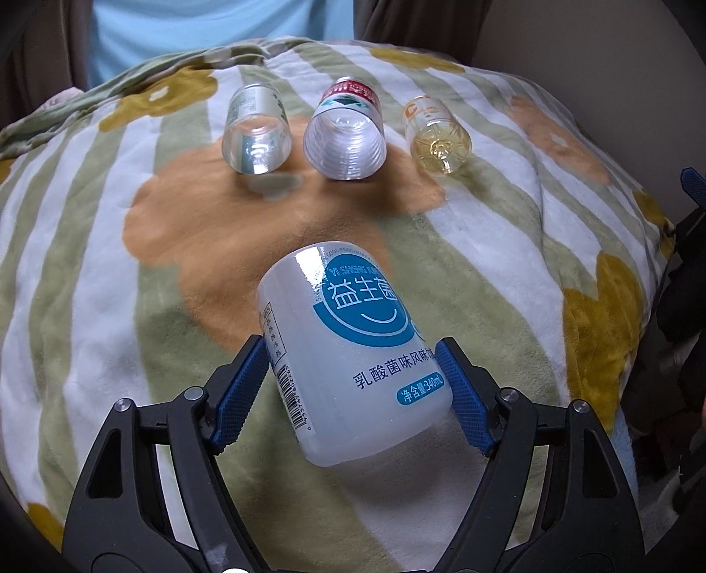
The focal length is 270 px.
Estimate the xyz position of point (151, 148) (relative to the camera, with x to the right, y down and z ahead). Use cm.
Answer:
(-25.4, -15.9, 24.5)

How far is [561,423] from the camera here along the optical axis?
0.182 feet

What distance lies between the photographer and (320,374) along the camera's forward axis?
0.079 meters

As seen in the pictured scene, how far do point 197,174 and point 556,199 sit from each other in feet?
1.447

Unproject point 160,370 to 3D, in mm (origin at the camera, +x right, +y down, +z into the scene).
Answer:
(-105, 52, 115)

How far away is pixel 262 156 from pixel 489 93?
0.553m

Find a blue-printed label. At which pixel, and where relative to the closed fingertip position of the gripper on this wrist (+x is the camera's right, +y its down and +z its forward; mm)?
(354, 352), offset (0, -11, -50)

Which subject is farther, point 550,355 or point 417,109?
point 417,109

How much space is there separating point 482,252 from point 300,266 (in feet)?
0.532

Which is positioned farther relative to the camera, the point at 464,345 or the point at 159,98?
the point at 159,98

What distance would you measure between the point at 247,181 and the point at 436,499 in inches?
10.38

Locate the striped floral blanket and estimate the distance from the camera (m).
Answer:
(132, 308), 0.131 m

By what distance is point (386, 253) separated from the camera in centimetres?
19.2

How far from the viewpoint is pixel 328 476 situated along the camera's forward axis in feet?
0.329

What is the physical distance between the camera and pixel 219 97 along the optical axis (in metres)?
0.331

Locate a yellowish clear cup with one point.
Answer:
(437,132)

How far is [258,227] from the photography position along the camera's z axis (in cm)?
18.6

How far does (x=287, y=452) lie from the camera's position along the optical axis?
104 mm

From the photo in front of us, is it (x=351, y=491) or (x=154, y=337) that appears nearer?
(x=351, y=491)

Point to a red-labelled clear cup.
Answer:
(346, 135)

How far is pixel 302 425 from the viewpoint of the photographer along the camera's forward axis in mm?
77
